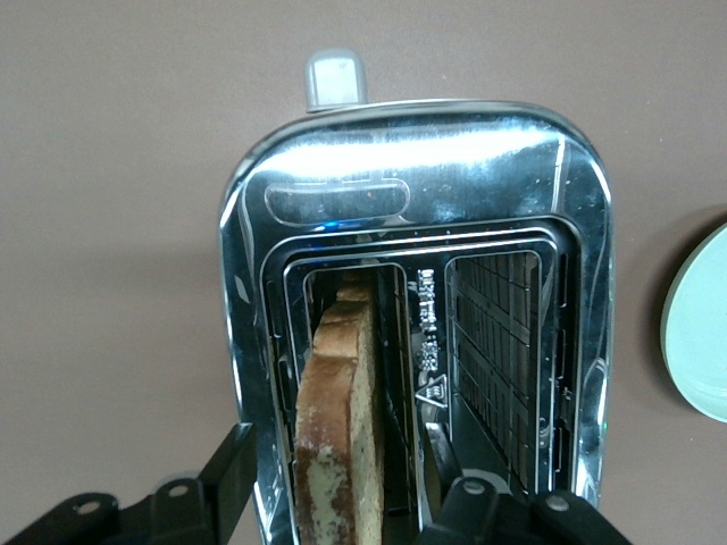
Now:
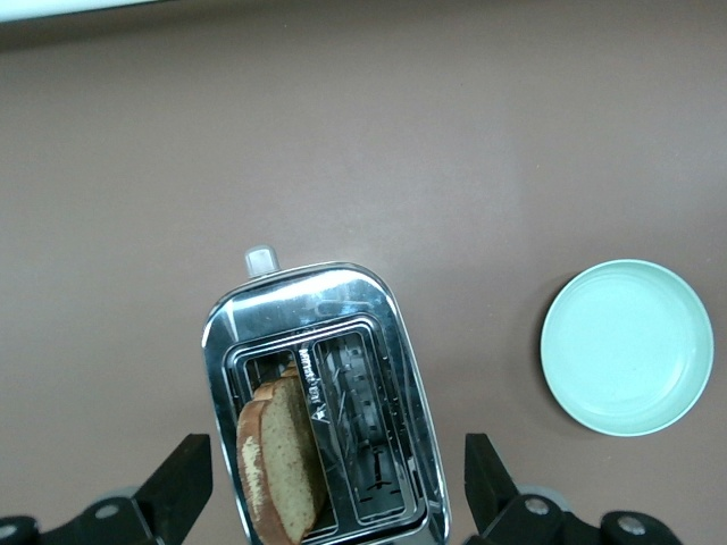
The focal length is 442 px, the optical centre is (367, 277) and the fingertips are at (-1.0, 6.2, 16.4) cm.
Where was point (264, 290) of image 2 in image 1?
[368, 133]
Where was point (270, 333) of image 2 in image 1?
[368, 226]
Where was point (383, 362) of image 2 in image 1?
[563, 314]
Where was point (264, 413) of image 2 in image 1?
[351, 395]
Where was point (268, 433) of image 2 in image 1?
[355, 433]
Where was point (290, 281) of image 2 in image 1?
[427, 123]
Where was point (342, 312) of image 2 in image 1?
[520, 210]
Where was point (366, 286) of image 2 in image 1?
[576, 165]
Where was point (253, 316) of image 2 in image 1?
[340, 185]
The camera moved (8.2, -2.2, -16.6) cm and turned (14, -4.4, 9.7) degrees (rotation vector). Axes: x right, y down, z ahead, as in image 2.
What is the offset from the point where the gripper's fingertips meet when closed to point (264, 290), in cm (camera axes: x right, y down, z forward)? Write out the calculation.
Match in image 1: (368, 133)
Lens distortion: small
With the camera's turn undone = (368, 133) rotated by (-14, 4.4, -9.7) degrees = (387, 244)
Shift in x = 387 − 264 = 123 px
Pixels from centre = 387 − 367 = 20 px
Depth = (focal length × move right − pixels from centre × move ahead) ÷ shift = (442 × 8.2 − 20 × (-16.6)) ÷ 123 = (3624.4 − (-332)) ÷ 123 = 3956.4 ÷ 123 = 32.2 cm
Right of the camera = (x − centre x) × depth ÷ focal length = (264 − 367) × 32.2 ÷ 442 = -7.5 cm
Down from the camera = (y − centre y) × depth ÷ focal length = (290 − 277) × 32.2 ÷ 442 = 0.9 cm
Offset = (right, down, depth) − fingertips = (-7.5, 0.9, 32.2) − (-1.0, 6.2, 16.4) = (-6.5, -5.3, 15.8) cm
Would closing now pinch that exact spot? no
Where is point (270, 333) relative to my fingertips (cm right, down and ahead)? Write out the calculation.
Match in image 1: (368, 226)
Lens distortion: small
With the camera's turn undone = (368, 226) rotated by (-14, 4.4, -9.7) degrees = (403, 332)
Shift in x = 403 − 270 = 133 px
Pixels from centre = 403 − 367 = 36 px
Depth = (focal length × move right − pixels from centre × move ahead) ÷ shift = (442 × 8.2 − 36 × (-16.6)) ÷ 133 = (3624.4 − (-597.6)) ÷ 133 = 4222 ÷ 133 = 31.7 cm
Right of the camera = (x − centre x) × depth ÷ focal length = (270 − 367) × 31.7 ÷ 442 = -7.0 cm
Down from the camera = (y − centre y) × depth ÷ focal length = (333 − 277) × 31.7 ÷ 442 = 4.0 cm
Offset = (right, down, depth) − fingertips = (-7.0, 4.0, 31.7) − (-1.0, 6.2, 16.4) = (-6.0, -2.2, 15.3) cm
Would closing now pinch that exact spot? no
